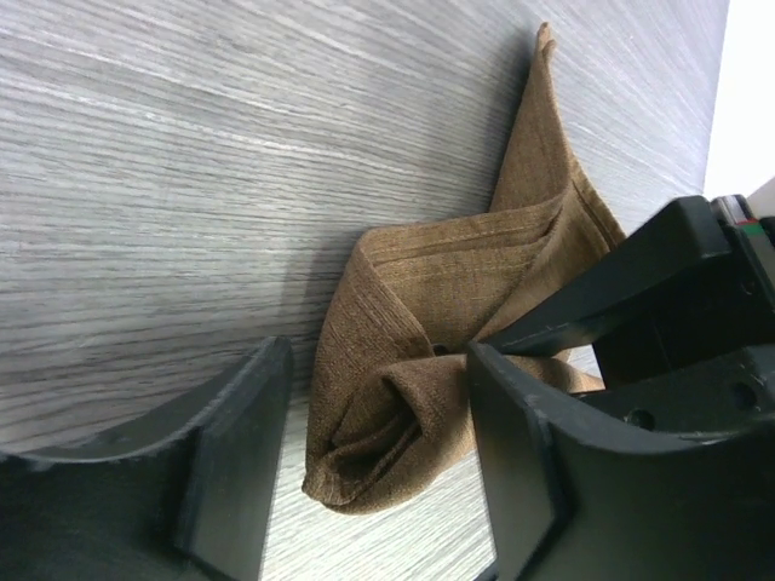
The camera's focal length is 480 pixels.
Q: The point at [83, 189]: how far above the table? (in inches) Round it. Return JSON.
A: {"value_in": 0}
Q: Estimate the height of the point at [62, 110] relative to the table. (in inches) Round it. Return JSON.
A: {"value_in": 0}
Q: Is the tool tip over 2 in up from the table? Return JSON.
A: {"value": false}
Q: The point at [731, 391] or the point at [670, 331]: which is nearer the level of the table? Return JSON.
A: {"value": "point at [670, 331]"}
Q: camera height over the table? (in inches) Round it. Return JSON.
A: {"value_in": 5}
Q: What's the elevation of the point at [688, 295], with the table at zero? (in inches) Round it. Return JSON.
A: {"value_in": 4}
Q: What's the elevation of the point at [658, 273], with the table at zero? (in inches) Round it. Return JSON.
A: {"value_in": 4}
